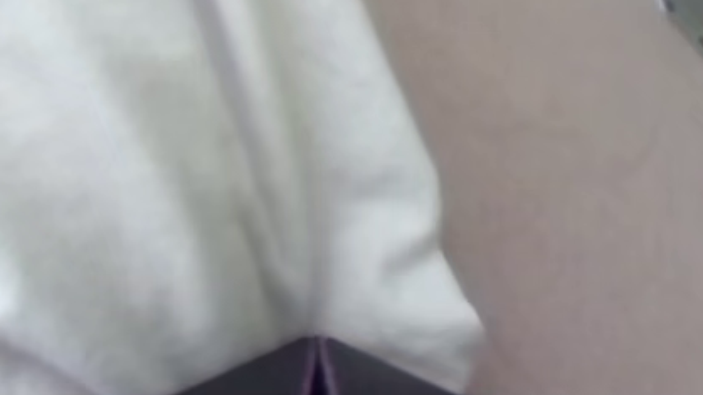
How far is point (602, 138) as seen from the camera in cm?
21.0

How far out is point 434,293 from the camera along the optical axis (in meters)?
0.13

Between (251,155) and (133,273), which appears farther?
(251,155)

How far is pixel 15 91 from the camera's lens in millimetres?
100

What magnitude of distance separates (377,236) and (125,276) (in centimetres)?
5.5

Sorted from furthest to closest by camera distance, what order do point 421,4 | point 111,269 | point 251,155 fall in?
point 421,4, point 251,155, point 111,269

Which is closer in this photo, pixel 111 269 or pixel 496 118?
pixel 111 269

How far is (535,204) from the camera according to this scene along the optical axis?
17.9 centimetres

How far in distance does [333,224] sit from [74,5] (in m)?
0.07

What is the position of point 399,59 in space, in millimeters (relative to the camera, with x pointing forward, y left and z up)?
(163, -14, 39)

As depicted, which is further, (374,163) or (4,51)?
(374,163)

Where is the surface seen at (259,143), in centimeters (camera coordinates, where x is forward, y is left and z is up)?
(12.1, 1.9, 1.1)

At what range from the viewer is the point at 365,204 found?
128 millimetres

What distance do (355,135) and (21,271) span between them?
7.6 centimetres

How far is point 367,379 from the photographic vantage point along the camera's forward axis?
0.259 feet

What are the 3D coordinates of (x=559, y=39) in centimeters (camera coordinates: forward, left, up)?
(21.1, -8.1, 6.1)

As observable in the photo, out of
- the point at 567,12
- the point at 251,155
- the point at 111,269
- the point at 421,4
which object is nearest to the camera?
the point at 111,269

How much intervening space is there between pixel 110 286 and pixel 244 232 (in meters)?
0.03

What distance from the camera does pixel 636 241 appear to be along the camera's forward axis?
20.8 centimetres

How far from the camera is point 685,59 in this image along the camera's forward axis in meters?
0.28

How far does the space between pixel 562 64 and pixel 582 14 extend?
3.9 cm

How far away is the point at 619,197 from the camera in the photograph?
0.680 feet

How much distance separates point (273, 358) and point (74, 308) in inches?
1.44
